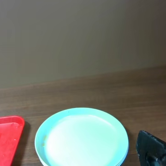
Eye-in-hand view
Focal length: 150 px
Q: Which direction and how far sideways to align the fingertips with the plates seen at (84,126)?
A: About 45 mm to the right.
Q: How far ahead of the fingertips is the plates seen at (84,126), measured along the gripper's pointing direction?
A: Something like 203 mm.
